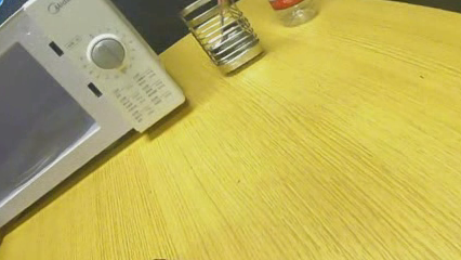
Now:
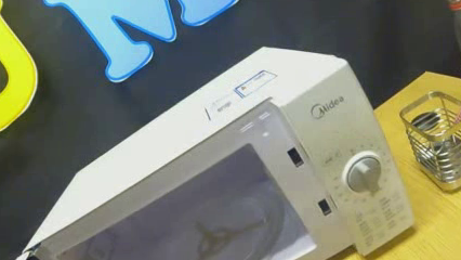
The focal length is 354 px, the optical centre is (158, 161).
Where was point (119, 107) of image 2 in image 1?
out of view
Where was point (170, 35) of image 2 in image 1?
out of view
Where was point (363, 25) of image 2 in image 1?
out of view
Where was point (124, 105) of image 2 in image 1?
out of view
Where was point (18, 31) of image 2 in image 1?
out of view
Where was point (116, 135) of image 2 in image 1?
out of view
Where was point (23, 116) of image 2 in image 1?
out of view
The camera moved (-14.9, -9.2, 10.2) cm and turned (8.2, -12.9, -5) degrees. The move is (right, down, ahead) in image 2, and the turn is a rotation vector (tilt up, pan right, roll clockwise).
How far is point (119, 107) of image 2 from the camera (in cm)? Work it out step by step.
Match in image 1: out of view, so can't triangulate
Depth ≈ 74.7 cm
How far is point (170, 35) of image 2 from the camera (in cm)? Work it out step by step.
Match in image 1: out of view, so can't triangulate
Depth ≈ 69.3 cm
